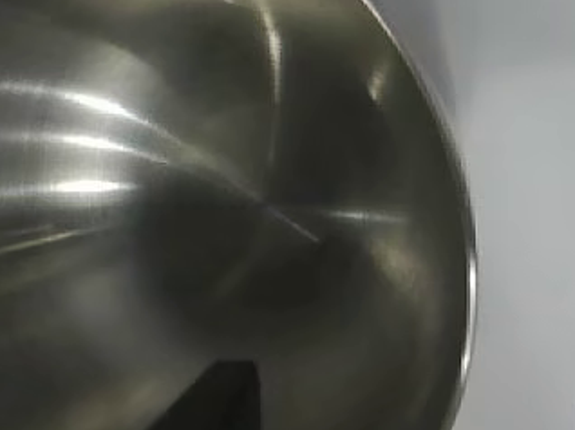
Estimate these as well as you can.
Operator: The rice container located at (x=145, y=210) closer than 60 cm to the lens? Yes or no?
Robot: yes
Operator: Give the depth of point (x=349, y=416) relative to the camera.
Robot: ~31.0 cm
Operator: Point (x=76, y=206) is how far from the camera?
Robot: ~34.0 cm
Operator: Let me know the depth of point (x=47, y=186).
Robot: ~33.1 cm
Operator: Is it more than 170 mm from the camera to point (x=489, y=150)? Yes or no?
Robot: yes
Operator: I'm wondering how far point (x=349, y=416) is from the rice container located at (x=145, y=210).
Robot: ~10.5 cm
